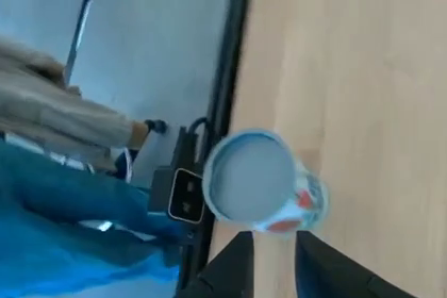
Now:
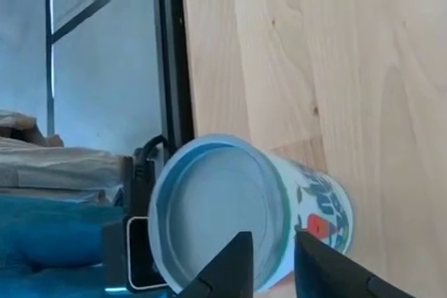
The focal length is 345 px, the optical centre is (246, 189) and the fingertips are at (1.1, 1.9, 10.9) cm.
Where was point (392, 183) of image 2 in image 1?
[356, 192]
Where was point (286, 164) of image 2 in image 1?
[300, 162]
